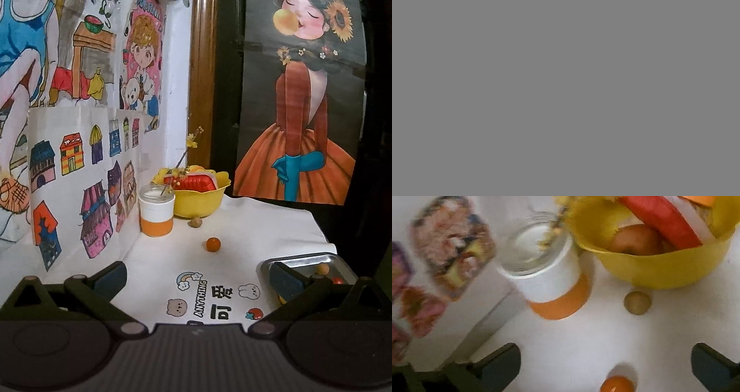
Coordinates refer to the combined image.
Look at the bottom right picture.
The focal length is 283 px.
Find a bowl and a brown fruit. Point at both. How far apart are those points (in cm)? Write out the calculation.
Bowl: at (663, 264), depth ≈ 24.7 cm
Brown fruit: at (638, 302), depth ≈ 30.1 cm
Difference in the image plane ≈ 4.2 cm
Depth difference = 30.1 - 24.7 = 5.4 cm
Distance = √(difference in the image plane² + depth difference²) = √(4.2² + 5.4²) = 6.8 cm
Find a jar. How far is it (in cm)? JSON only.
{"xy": [554, 283], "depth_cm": 28.1}
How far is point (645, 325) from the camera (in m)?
0.302
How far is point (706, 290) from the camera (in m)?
0.313
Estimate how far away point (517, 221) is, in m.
0.298
